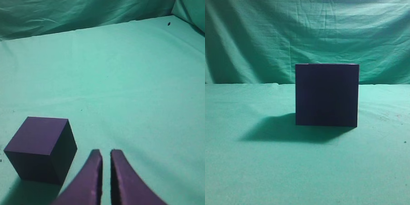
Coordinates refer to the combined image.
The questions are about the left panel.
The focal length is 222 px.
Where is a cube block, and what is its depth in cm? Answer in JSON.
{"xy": [41, 150], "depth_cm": 22.7}
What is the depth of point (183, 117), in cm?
32.2
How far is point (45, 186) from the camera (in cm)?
26.0
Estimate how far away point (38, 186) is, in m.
0.261
